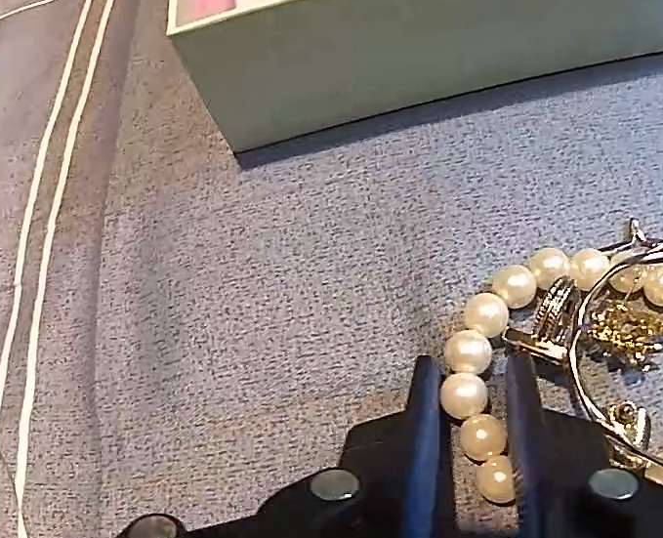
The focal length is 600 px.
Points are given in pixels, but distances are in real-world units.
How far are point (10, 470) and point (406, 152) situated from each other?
0.142 metres

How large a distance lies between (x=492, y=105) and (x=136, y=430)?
12.7 centimetres

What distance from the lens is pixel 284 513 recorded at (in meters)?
0.078

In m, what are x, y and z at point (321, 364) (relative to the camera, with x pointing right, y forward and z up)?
(-0.003, 0.135, -0.021)

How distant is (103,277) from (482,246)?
105 mm

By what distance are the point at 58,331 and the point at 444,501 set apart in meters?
0.118

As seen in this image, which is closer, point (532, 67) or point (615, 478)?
point (615, 478)

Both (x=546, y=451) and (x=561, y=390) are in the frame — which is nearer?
(x=546, y=451)

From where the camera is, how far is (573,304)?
0.125 m

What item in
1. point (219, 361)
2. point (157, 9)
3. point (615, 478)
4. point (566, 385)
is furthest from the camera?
point (157, 9)

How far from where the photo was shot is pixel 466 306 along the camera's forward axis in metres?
0.129

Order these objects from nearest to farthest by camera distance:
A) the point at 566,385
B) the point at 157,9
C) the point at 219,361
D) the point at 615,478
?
the point at 615,478 < the point at 566,385 < the point at 219,361 < the point at 157,9

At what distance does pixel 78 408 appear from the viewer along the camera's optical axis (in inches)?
5.85

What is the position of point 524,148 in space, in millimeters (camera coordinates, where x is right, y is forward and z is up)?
(50, 148, 31)

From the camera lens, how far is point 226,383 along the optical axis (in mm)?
139

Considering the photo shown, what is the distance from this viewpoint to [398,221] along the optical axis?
147 millimetres

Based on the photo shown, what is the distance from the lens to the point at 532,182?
0.143 meters

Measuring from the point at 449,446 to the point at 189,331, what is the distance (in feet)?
0.226

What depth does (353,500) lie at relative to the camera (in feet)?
0.263

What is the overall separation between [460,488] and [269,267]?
7.0cm

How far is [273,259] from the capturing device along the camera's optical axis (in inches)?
5.90

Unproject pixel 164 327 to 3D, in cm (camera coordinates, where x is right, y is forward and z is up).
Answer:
(-4.3, 15.0, -1.5)
